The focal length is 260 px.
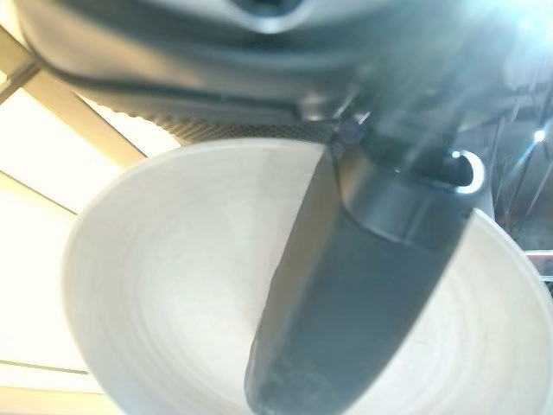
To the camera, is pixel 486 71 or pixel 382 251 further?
pixel 486 71

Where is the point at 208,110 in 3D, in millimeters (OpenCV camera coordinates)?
(-21, -28, 69)

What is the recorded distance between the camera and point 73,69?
63 millimetres

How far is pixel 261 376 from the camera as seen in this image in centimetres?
7.2

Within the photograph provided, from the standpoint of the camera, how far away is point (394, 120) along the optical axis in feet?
0.20

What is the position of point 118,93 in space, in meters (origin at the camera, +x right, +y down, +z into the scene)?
(-0.043, -0.032, 0.067)

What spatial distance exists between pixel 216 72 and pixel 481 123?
90mm

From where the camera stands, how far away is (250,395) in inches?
3.04

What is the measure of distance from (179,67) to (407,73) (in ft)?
0.18

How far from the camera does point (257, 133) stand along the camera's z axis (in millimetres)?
74

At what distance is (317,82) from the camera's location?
63 mm

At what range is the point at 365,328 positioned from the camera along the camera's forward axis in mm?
64

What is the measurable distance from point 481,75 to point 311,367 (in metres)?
0.10

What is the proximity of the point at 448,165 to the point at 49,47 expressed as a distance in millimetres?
98

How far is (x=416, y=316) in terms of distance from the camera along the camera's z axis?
0.212 feet

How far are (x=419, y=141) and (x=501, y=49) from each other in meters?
0.04

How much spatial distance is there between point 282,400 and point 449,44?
105 millimetres

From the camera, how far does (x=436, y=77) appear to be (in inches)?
2.74

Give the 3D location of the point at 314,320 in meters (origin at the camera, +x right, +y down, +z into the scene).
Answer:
(0.006, 0.024, 0.062)
